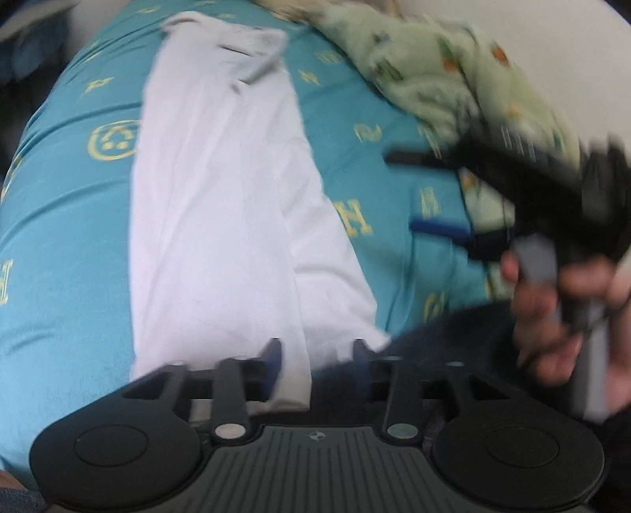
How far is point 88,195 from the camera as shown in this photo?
8.81 inches

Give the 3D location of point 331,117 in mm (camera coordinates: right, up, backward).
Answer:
(20, 258, -438)

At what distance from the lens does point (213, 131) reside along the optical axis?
302mm

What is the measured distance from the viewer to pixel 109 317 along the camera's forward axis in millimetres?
196

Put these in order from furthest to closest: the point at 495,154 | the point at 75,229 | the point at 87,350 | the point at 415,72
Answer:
the point at 415,72 > the point at 75,229 > the point at 87,350 > the point at 495,154

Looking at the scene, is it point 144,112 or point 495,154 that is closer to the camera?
point 495,154

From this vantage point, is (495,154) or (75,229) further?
(75,229)

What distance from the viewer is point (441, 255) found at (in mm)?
403

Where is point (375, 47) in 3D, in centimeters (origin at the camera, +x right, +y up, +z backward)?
(13.1, 52.7, -52.6)

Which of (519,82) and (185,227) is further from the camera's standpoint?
(519,82)

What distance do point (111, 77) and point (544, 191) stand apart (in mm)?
560

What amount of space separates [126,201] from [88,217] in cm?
4.4

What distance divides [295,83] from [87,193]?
0.39 m

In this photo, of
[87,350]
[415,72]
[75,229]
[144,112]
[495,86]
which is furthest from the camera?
[415,72]

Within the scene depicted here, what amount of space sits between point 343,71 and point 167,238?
0.60 meters

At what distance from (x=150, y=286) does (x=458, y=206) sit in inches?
19.03

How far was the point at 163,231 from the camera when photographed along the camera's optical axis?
0.23 meters

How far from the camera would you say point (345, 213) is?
0.35 metres

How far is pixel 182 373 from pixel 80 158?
319mm

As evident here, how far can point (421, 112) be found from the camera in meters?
0.56

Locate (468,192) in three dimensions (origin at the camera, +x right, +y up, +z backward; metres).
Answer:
(0.272, 0.148, -0.474)

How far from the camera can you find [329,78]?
1.712 feet

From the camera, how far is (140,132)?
268mm
